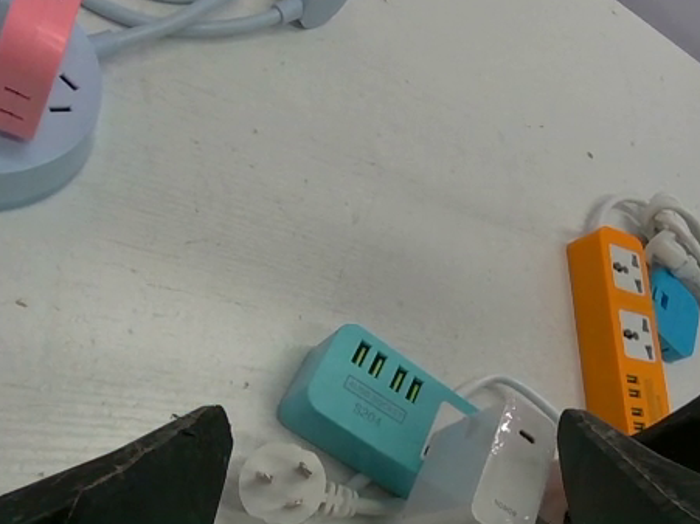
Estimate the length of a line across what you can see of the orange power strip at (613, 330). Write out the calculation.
Actual size ≈ 5.7 cm
Endpoints: (577, 336), (656, 324)
Size in pixels = √((656 − 577)² + (336 − 324)²) = 80 px
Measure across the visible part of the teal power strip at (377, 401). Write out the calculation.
Actual size ≈ 5.7 cm
Endpoints: (338, 459), (407, 359)
Size in pixels = √((407 − 338)² + (459 − 359)²) = 121 px
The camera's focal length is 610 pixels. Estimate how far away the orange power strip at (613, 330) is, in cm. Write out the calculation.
Distance from the camera = focal length × actual size ÷ size in pixels = 610 × 5.7 ÷ 80 = 43.5 cm
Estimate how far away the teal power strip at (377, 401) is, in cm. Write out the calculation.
Distance from the camera = focal length × actual size ÷ size in pixels = 610 × 5.7 ÷ 121 = 28.7 cm
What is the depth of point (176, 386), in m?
0.263
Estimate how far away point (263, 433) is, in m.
0.278
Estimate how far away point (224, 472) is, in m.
0.147
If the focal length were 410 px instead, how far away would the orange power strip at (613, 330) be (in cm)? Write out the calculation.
Distance from the camera = focal length × actual size ÷ size in pixels = 410 × 5.7 ÷ 80 = 29.2 cm
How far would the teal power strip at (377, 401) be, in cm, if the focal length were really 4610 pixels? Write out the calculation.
Distance from the camera = focal length × actual size ÷ size in pixels = 4610 × 5.7 ÷ 121 = 217.2 cm
